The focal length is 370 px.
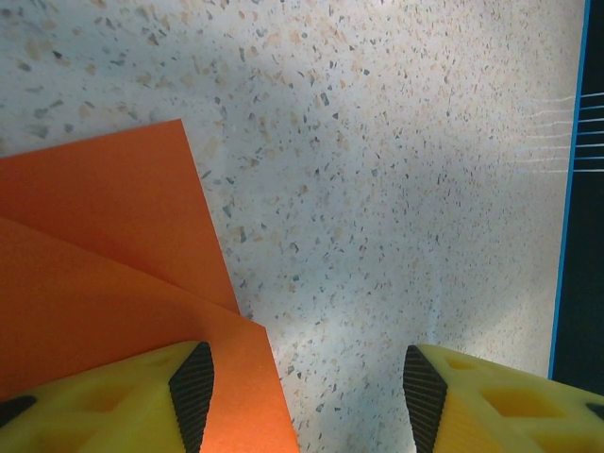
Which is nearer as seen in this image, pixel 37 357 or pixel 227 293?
pixel 37 357

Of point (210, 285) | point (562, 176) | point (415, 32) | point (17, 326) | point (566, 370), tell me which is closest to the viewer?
point (17, 326)

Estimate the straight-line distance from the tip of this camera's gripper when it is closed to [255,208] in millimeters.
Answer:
45

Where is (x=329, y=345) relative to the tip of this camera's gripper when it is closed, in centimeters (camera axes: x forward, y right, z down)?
(4.8, 0.9, 1.2)

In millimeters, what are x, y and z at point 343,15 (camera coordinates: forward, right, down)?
(130, 15, -75)

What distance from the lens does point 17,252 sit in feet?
0.210

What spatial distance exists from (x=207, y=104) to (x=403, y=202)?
0.354 ft

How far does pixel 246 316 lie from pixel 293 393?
0.038 meters

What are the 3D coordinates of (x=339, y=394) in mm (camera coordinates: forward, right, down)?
(148, 15, 68)

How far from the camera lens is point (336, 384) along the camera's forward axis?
0.146 meters

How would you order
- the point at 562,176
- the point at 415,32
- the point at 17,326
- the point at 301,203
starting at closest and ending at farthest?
the point at 17,326
the point at 301,203
the point at 415,32
the point at 562,176

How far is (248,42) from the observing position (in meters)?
0.102

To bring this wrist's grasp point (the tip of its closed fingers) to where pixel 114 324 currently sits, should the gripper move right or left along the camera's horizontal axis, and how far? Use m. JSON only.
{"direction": "left", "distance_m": 0.041}

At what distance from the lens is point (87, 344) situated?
73 millimetres

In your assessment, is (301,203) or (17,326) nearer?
(17,326)

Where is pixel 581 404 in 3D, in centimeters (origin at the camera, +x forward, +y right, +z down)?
(6.1, 4.7, 3.0)

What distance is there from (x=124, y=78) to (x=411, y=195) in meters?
0.135

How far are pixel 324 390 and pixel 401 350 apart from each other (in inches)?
2.34

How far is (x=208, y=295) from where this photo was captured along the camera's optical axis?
94mm

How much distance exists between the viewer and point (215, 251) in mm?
95

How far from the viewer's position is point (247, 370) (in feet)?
0.344

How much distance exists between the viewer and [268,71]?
0.108m

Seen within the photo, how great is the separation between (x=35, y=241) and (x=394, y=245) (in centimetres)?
13.8

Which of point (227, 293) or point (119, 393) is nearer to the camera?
point (119, 393)

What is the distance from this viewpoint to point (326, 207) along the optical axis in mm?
132

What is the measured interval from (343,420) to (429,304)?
0.083m

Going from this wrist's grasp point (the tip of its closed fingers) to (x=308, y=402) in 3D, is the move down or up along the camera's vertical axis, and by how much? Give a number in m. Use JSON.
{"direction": "down", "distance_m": 0.031}
